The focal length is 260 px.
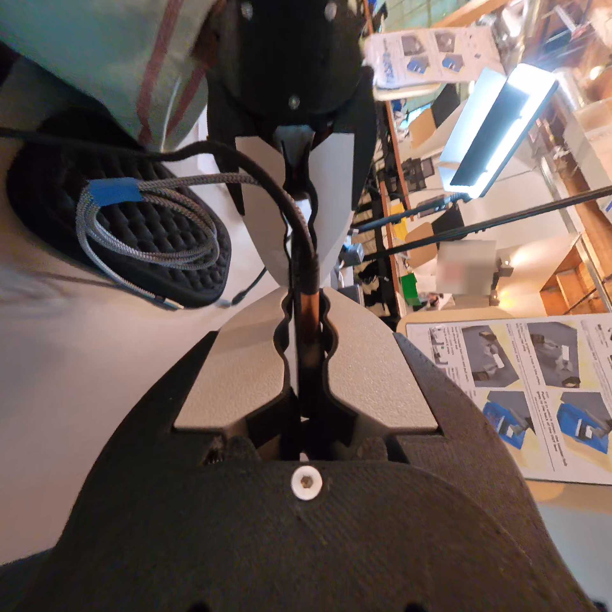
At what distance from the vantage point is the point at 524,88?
57.0 centimetres

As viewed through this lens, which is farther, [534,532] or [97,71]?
[97,71]

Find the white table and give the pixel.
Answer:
(66, 364)

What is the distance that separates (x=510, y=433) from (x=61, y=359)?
0.63 meters

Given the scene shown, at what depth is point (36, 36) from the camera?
16.0 cm

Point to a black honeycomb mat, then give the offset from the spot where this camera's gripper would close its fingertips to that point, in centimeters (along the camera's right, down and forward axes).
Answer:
(49, 185), offset (-17.2, -7.3, 2.9)

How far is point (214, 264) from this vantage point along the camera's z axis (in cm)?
28.8

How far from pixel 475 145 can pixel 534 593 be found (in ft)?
2.84

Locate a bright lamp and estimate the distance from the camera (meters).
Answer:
[496,132], 0.632 meters

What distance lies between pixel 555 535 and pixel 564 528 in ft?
0.41

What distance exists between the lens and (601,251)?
3.66 metres

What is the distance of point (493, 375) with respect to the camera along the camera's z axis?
0.50 m

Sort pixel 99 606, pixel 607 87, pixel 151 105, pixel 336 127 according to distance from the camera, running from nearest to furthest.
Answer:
pixel 99 606
pixel 336 127
pixel 151 105
pixel 607 87

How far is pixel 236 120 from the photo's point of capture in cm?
13.7

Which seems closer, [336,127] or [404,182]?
[336,127]

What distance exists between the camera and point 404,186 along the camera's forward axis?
2312 millimetres

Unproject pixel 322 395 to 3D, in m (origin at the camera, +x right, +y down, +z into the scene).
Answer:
(0.005, 0.027, 0.077)

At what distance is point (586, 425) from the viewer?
1.435ft

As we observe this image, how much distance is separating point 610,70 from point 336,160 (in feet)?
18.65

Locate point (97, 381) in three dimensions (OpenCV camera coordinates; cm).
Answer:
(-15.8, 5.7, 19.4)
